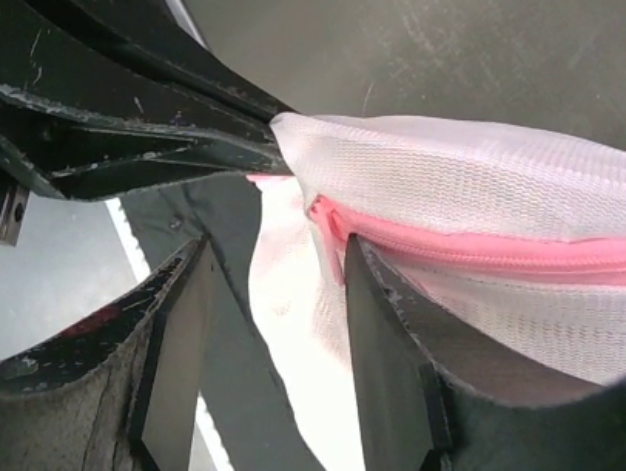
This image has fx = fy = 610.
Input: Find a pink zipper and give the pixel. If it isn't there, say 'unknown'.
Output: (540, 254)
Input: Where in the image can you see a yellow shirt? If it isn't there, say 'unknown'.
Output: unknown
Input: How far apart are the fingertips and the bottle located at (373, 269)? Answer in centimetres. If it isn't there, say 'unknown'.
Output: unknown
